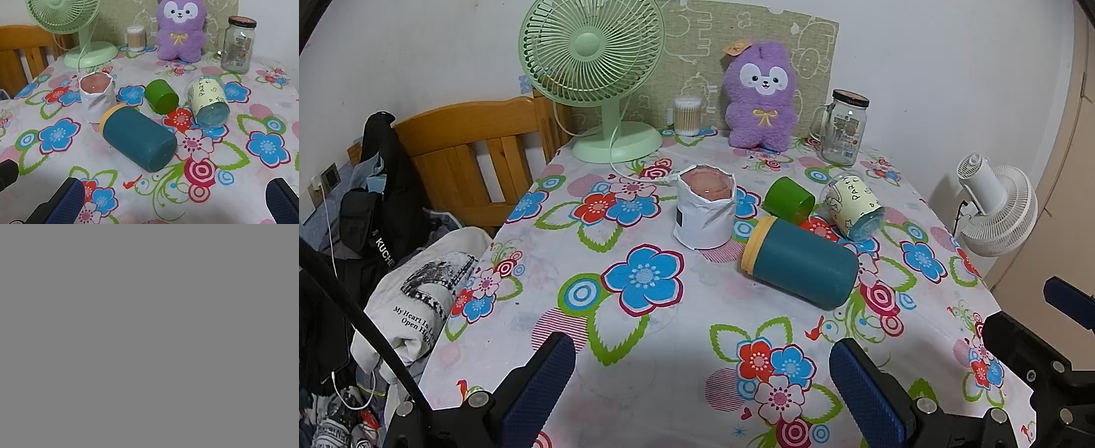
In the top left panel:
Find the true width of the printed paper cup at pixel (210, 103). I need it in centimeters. 6.3 centimeters
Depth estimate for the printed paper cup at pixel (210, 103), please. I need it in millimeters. 332 millimeters
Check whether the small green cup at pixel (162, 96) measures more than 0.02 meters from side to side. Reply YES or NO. YES
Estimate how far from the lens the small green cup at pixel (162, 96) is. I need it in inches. 14.7 inches
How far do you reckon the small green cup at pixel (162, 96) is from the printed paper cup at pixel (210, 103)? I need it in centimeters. 8.8 centimeters
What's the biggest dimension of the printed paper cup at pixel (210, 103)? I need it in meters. 0.092 meters
